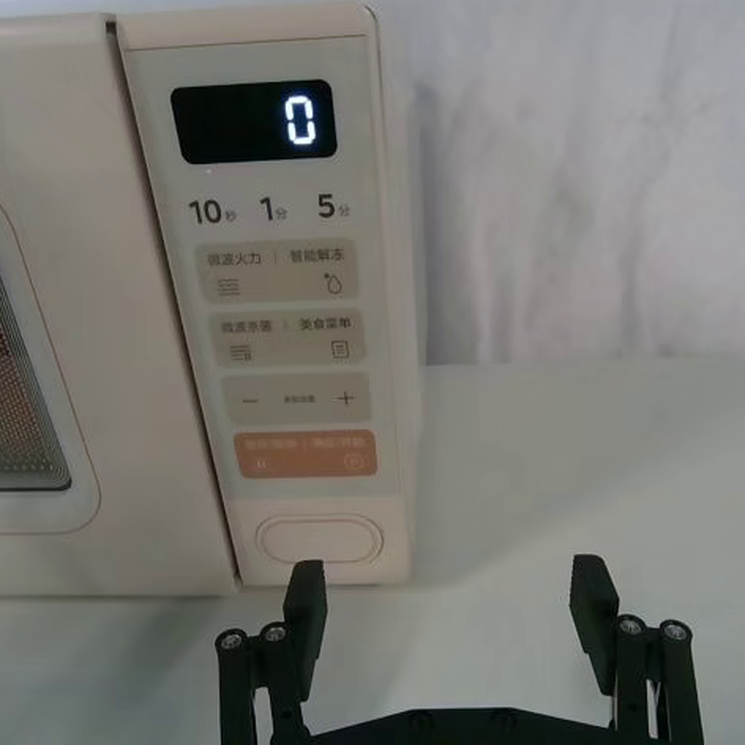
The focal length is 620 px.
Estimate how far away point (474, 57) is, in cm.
49.4
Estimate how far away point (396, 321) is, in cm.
23.7
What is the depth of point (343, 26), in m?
0.189
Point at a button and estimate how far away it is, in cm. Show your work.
Location: (322, 540)
Edge pixels: (258, 539), (382, 539)
Size in the image = 382 − 258 = 124 px
True size ≈ 5.6 cm
Distance from the camera = focal length × true size / size in the image = 620 × 5.6 / 124 = 28.0 cm
